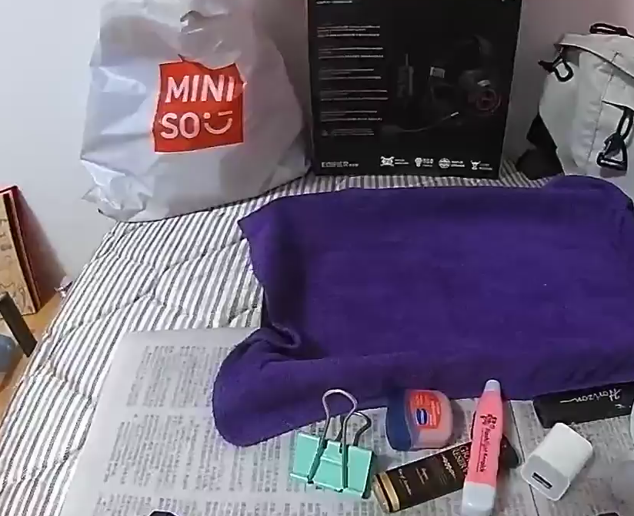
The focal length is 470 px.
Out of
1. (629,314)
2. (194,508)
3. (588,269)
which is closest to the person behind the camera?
(194,508)

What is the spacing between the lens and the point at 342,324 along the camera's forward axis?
324 millimetres

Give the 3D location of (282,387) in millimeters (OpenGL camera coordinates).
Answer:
(-19, -69, -249)

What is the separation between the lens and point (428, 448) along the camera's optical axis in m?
0.23

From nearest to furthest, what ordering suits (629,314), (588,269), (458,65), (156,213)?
(629,314) < (588,269) < (458,65) < (156,213)

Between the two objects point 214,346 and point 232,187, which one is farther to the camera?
point 232,187

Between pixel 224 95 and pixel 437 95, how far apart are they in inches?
8.47

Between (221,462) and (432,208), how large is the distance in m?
0.28

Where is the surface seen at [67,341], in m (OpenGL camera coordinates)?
(-0.211, -0.056, -0.354)

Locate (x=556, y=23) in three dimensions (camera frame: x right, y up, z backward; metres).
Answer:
(0.266, 0.305, -0.473)

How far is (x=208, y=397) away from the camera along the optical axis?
11.23 inches

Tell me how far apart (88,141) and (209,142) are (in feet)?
0.49

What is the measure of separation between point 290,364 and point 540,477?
5.81 inches

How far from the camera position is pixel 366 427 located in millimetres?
256

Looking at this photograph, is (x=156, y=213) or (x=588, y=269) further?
(x=156, y=213)

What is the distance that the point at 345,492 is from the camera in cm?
22.3

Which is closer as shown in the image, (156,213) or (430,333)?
(430,333)

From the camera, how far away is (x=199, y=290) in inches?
15.16

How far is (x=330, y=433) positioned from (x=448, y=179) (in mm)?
352

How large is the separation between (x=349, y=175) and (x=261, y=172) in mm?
104

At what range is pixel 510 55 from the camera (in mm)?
432

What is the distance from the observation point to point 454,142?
498 mm

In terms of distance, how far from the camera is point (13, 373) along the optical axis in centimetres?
58.5
